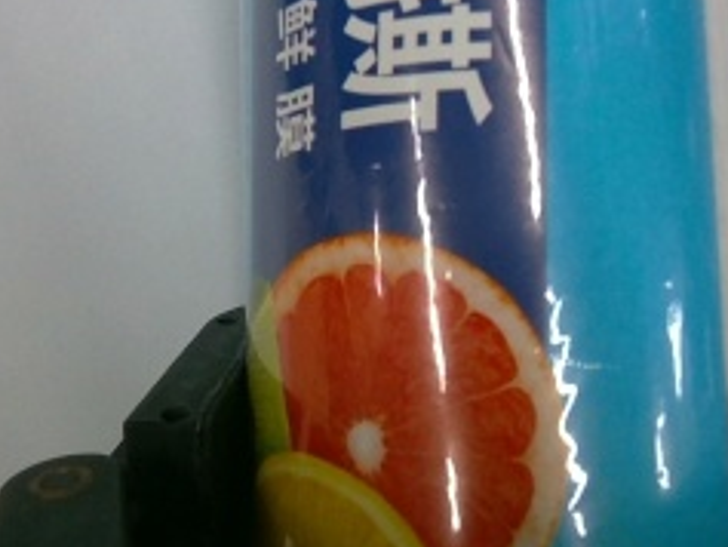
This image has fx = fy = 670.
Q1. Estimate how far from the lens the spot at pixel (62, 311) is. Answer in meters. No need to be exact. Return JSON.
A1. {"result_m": 0.11}

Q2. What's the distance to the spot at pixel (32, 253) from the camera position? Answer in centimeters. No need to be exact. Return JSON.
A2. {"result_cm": 11}

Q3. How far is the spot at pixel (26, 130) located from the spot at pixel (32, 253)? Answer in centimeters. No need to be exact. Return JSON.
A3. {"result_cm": 2}

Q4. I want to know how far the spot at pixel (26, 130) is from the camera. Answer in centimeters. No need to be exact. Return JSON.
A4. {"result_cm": 11}

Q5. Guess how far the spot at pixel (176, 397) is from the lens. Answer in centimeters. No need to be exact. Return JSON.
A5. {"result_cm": 7}

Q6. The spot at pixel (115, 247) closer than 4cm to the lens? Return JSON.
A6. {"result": false}

